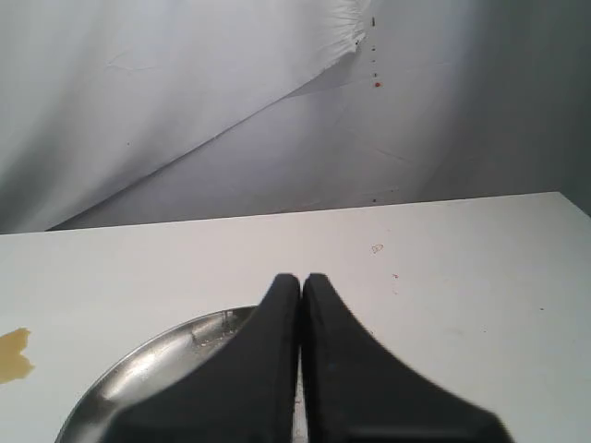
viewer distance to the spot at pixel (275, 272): 57 centimeters
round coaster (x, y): not in view
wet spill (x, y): not in this picture
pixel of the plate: (149, 370)
